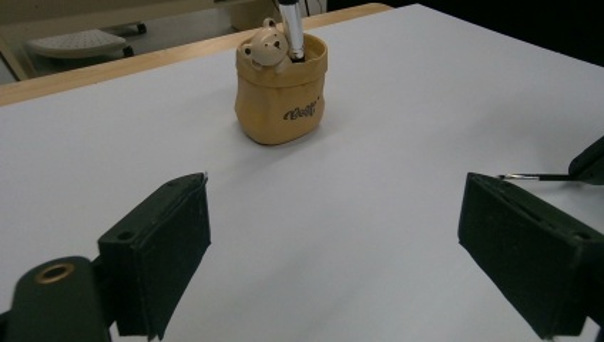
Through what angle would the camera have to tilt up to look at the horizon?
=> around 45 deg
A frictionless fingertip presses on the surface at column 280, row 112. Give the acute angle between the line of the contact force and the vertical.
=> around 84 deg
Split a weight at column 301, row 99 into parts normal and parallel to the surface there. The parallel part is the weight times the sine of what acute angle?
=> around 84 deg
